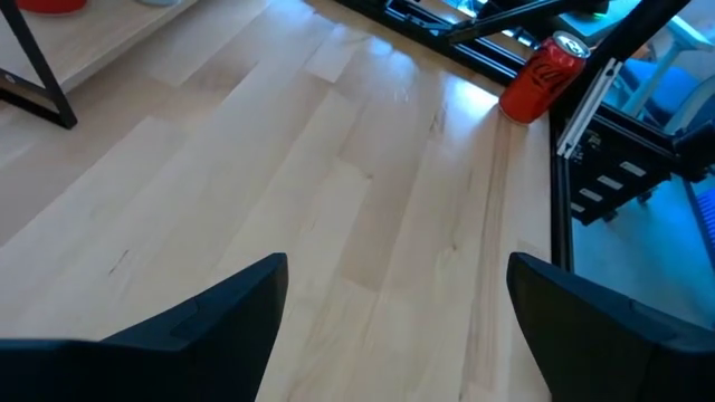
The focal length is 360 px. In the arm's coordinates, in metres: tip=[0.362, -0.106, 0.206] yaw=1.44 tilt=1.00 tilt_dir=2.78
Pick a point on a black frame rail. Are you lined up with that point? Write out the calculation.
Black frame rail: pixel (40, 101)
Going straight down, the gripper lands at: (281, 380)
Offset right in the image ≈ -0.234 m
Offset up in the image ≈ 0.201 m
Image right, in the arm's axes = (cos(yaw), sin(yaw)) = (cos(1.44), sin(1.44)) = (0.130, 0.991)
Image up, in the arm's axes = (-sin(yaw), cos(yaw)) = (-0.991, 0.130)
Move = offset right × image right + offset up × image up = -0.234 × (0.130, 0.991) + 0.201 × (-0.991, 0.130) = (-0.230, -0.206) m
New position = tip + move = (0.362, -0.106) + (-0.230, -0.206) = (0.132, -0.312) m
Length of the move = √((-0.230)² + (-0.206)²) = 0.309 m
Lined up (within 0.02 m)? 0.309 ≥ 0.02, so no
